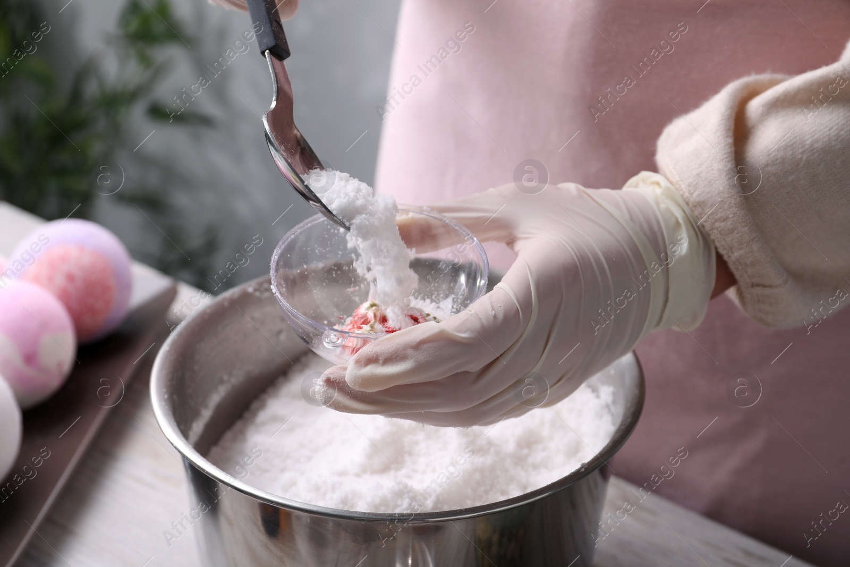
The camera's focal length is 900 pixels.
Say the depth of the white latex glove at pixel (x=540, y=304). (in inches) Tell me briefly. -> Depth: 14.1 inches.
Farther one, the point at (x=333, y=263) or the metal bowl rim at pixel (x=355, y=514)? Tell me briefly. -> Looks like the point at (x=333, y=263).
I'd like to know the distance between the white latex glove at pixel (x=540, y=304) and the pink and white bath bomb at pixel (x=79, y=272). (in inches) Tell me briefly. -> 11.6 inches or so.
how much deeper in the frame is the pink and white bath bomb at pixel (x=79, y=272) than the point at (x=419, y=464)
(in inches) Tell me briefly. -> Around 4.9 inches deeper.
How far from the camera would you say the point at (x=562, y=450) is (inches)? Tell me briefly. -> 16.0 inches.
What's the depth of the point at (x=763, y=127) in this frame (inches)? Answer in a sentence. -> I'd estimate 15.4 inches.
